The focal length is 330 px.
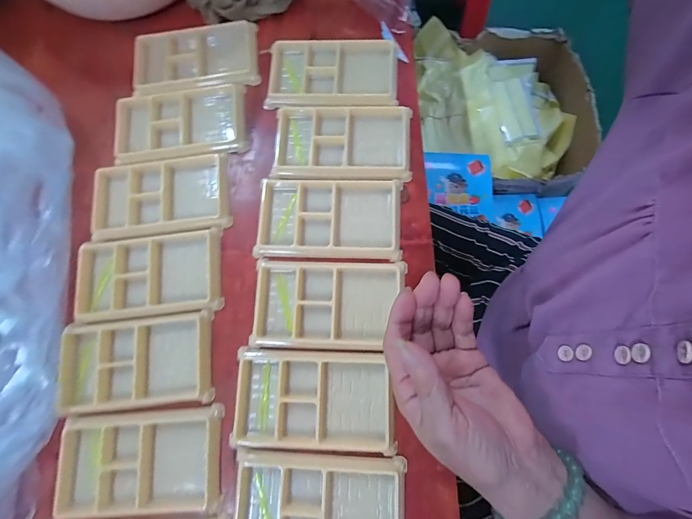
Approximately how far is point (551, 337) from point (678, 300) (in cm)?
9.9

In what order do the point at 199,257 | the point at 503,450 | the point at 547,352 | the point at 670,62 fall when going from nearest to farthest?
the point at 503,450, the point at 670,62, the point at 547,352, the point at 199,257

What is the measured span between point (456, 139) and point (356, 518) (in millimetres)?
867

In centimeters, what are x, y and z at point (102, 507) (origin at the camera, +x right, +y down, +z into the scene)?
(-20.0, 20.3, 26.7)

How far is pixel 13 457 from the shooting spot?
0.254m

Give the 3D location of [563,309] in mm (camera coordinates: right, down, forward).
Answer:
(186, 42, 277)

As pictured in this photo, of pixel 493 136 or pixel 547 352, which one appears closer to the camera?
pixel 547 352

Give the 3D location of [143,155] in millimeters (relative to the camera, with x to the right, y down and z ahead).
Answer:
(-206, -105, 330)

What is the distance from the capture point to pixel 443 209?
52.6 cm

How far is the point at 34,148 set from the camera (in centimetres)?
30.7

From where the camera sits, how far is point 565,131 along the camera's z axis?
0.823 meters

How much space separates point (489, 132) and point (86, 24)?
84.3cm

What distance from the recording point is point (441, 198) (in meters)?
0.613

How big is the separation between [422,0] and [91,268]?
1444 millimetres

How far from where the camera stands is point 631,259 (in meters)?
0.230

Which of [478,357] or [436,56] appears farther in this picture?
[436,56]

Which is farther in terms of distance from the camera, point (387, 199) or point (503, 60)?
point (503, 60)

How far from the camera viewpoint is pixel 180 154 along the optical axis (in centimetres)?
32.9

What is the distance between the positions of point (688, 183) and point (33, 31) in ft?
2.055

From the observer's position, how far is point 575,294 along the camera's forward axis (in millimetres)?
269

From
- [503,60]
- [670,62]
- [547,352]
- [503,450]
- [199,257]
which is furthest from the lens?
[503,60]

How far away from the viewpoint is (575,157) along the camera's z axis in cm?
79.6

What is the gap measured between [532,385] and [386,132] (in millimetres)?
277
